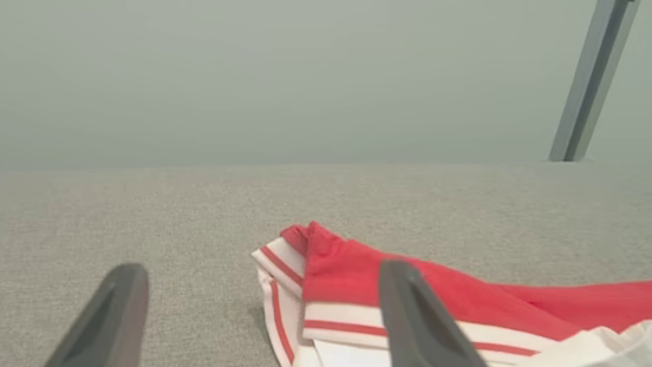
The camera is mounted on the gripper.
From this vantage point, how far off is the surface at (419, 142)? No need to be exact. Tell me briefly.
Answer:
85 centimetres.
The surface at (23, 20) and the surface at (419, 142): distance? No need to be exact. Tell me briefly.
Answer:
About 54 centimetres.
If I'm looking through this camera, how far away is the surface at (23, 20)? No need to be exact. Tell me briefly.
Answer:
The camera is 66 centimetres from the surface at (23, 20).
